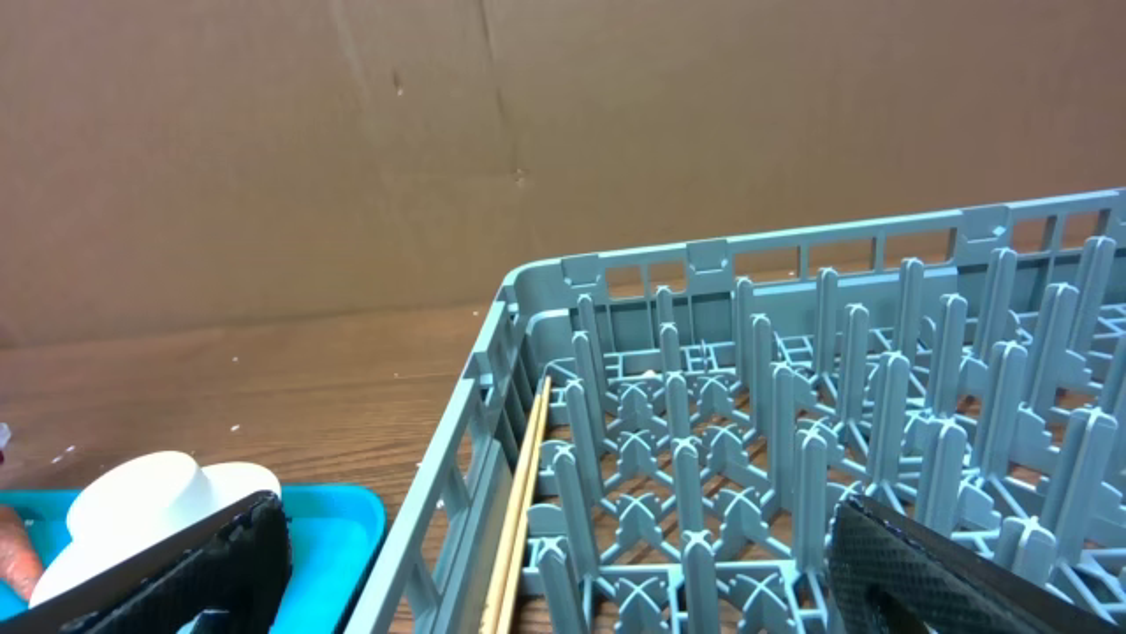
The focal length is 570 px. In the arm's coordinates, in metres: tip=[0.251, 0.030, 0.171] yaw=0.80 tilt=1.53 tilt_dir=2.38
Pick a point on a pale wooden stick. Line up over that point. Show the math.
Pale wooden stick: at (533, 432)
Spot straight below the gripper: below the image
Gap right in the image: about -0.044 m
Gap up in the image: about 0.225 m
Image right, in the arm's axes = (cos(yaw), sin(yaw)) = (cos(0.80), sin(0.80)) = (0.697, 0.717)
Image up, in the arm's axes = (-sin(yaw), cos(yaw)) = (-0.717, 0.697)
Move = gap right * image right + gap up * image up = -0.044 * (0.697, 0.717) + 0.225 * (-0.717, 0.697) = (-0.192, 0.125) m
Target = tip + move = (0.251, 0.030) + (-0.192, 0.125) = (0.059, 0.155) m
Length of the move = sqrt((-0.192)^2 + 0.125^2) = 0.229 m
Lined up before moving (within 0.02 m)? 0.229 >= 0.02, so no
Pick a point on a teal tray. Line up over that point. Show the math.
Teal tray: at (338, 527)
Spot straight below the gripper: below the image
Gap right in the image: about -0.177 m
Gap up in the image: about 0.196 m
Image right, in the arm's axes = (cos(yaw), sin(yaw)) = (cos(0.80), sin(0.80)) = (0.697, 0.717)
Image up, in the arm's axes = (-sin(yaw), cos(yaw)) = (-0.717, 0.697)
Move = gap right * image right + gap up * image up = -0.177 * (0.697, 0.717) + 0.196 * (-0.717, 0.697) = (-0.264, 0.010) m
Target = tip + move = (0.251, 0.030) + (-0.264, 0.010) = (-0.013, 0.040) m
Length of the move = sqrt((-0.264)^2 + 0.010^2) = 0.264 m
Lined up before moving (within 0.02 m)? 0.264 >= 0.02, so no
